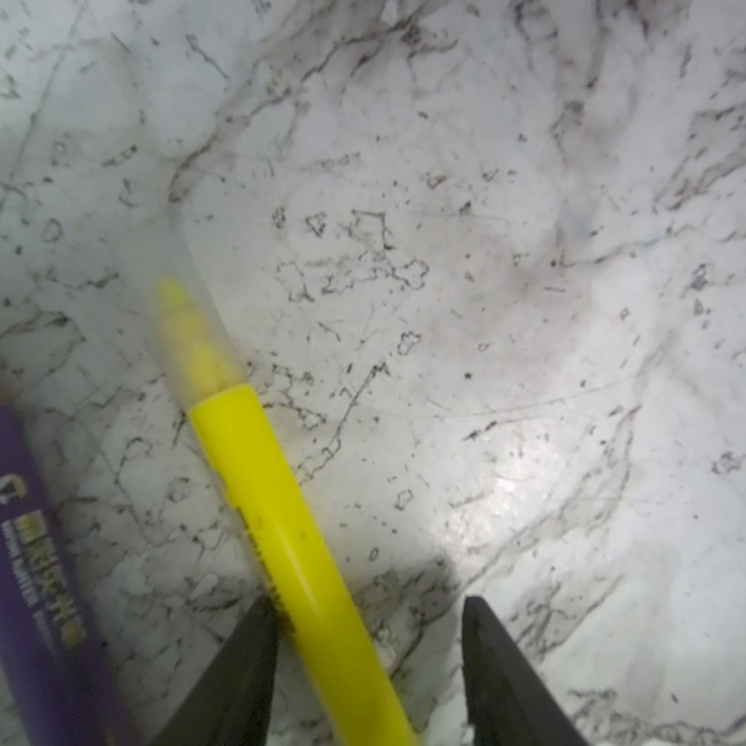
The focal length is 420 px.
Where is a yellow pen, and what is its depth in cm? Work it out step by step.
Position in the image: (291, 549)
Opposite edges: (233, 507), (294, 478)
Span in the image = √((294 - 233)² + (507 - 478)²) = 68 px
Real span ≈ 1.4 cm
Distance from the camera = focal length · real span / span in the image = 420 · 1.4 / 68 = 8.6 cm
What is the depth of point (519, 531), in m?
0.105
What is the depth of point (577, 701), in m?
0.105
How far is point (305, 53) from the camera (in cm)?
10.3
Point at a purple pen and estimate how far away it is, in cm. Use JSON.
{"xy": [13, 529], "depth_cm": 8.3}
